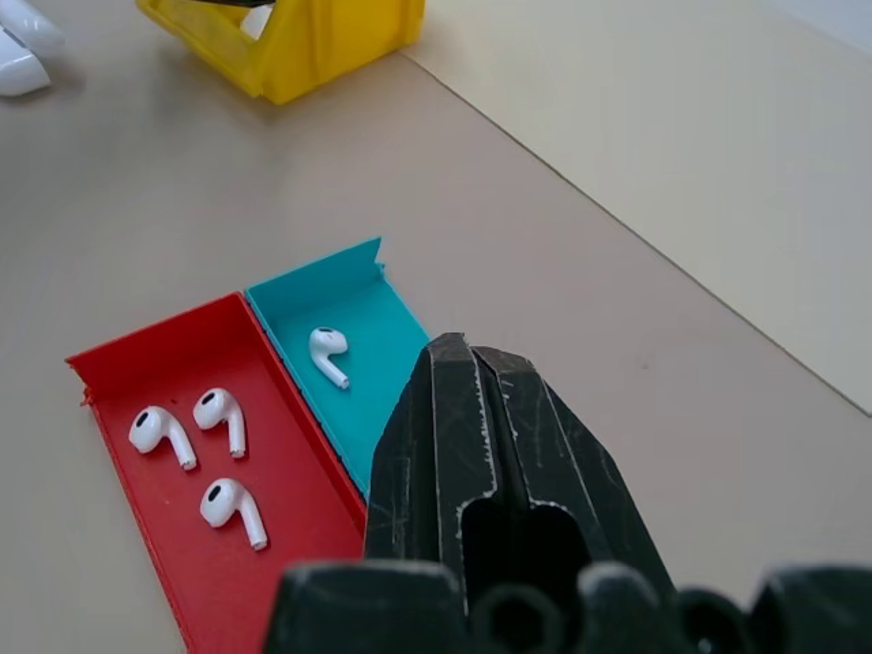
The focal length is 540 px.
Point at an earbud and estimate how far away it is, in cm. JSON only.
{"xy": [225, 497], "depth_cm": 20.5}
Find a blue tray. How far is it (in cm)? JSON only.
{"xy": [341, 292], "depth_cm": 27.8}
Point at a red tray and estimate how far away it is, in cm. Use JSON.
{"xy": [220, 582], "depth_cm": 20.0}
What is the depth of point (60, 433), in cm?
22.4
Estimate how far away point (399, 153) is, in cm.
34.8
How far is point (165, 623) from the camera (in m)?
0.194
